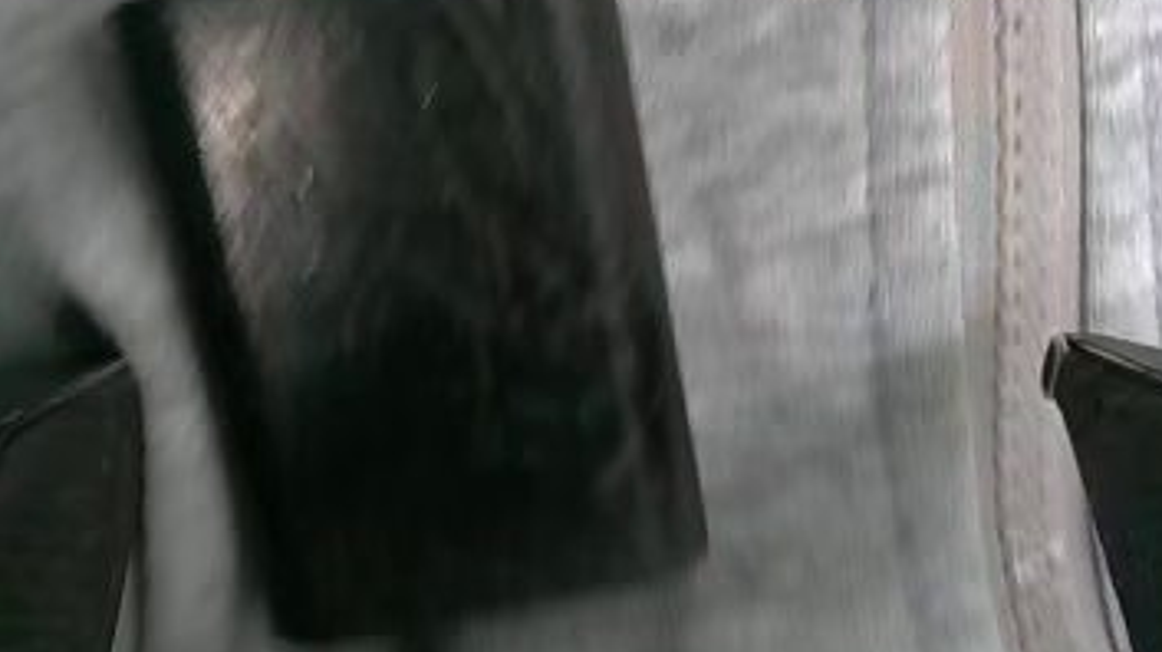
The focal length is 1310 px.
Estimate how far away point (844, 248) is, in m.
0.10
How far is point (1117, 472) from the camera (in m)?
0.09
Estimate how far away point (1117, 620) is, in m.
0.12
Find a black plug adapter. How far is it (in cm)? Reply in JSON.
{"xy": [396, 136], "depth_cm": 8.9}
